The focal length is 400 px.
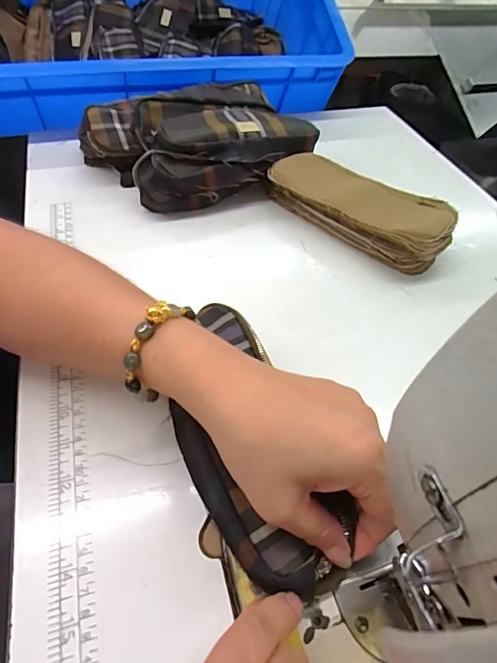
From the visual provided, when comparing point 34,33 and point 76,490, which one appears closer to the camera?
point 76,490

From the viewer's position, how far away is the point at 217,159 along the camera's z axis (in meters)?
0.408

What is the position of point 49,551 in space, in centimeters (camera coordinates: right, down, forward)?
(-11.3, 12.5, 22.5)

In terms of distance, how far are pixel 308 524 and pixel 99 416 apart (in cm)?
16.0

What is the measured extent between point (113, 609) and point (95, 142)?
0.418m

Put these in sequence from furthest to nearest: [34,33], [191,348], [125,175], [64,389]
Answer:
[34,33] > [125,175] > [64,389] > [191,348]

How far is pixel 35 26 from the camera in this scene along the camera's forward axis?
62.0 centimetres

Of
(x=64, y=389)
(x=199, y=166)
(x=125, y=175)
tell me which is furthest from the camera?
(x=125, y=175)

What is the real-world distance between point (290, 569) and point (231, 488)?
5.1 cm

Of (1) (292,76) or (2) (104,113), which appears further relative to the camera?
(1) (292,76)

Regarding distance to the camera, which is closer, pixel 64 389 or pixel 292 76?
pixel 64 389

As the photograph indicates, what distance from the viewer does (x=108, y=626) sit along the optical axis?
20.6cm

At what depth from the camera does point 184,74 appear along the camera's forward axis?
49.7cm

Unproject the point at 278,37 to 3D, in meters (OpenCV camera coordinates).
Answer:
(0.052, -0.510, 0.688)

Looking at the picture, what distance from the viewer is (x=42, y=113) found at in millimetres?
511

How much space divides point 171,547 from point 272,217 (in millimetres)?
331

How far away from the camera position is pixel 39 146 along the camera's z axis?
49.4cm

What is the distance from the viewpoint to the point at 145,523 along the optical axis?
0.782 ft

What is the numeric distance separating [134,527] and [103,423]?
7.4cm

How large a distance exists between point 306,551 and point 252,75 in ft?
1.851

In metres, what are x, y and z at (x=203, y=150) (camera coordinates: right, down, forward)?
(-0.046, -0.183, 0.402)

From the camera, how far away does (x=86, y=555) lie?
0.739 ft

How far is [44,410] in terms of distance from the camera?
0.279 meters
